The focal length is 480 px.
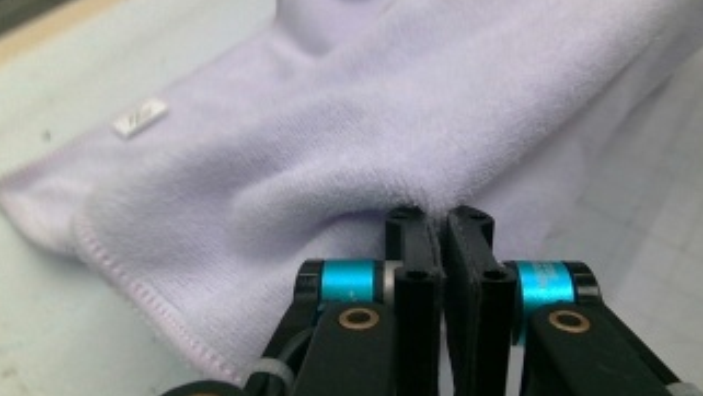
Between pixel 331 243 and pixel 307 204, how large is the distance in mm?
13

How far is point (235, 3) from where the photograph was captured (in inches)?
14.28

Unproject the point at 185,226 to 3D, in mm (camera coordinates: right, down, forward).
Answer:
(-45, 8, 133)

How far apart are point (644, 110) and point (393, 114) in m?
0.183

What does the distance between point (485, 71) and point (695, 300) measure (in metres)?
0.130

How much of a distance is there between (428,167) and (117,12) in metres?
0.340

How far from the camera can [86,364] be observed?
19.4cm

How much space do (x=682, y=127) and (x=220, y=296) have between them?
246mm

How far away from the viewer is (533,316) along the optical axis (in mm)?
70

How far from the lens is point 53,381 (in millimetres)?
191

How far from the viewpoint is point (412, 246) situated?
0.300 ft

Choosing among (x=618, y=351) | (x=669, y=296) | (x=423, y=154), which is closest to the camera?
(x=618, y=351)

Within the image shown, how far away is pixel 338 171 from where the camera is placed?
0.126 meters

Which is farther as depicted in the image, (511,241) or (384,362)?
(511,241)

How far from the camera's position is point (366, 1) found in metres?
0.324

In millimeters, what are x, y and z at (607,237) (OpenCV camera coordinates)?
(115, 18, 203)

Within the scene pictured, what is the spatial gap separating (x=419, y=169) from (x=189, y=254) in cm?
6.7

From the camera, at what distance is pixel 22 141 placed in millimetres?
287

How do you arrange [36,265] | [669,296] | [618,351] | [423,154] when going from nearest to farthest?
[618,351] < [423,154] < [669,296] < [36,265]

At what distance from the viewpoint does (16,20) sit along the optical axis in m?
1.674

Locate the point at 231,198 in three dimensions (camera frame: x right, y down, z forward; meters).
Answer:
(-0.034, 0.000, 0.139)

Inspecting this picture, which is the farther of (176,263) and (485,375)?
(176,263)

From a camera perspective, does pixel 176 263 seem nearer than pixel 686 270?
Yes
